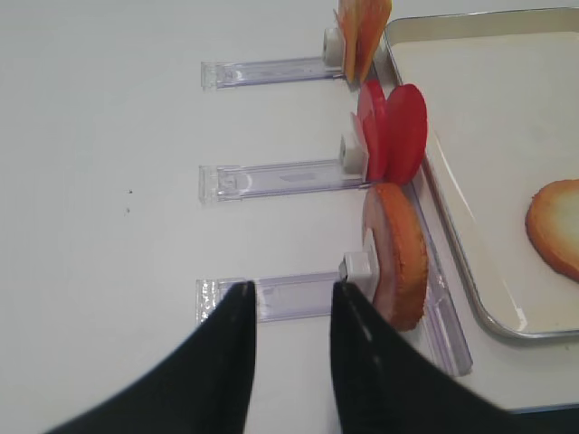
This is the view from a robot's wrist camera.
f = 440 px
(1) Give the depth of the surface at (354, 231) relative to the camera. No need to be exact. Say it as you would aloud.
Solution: thirty-seven centimetres
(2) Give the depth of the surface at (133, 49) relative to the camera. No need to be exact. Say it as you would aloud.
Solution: fifty-three centimetres
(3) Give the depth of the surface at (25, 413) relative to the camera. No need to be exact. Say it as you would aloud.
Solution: thirty-one centimetres
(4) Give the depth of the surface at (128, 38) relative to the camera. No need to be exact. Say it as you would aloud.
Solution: fifty-five centimetres
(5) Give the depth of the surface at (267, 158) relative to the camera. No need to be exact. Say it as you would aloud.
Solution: forty-three centimetres
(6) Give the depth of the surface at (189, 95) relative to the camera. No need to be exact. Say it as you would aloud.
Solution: forty-eight centimetres
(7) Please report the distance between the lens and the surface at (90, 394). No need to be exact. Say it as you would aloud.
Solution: thirty-one centimetres
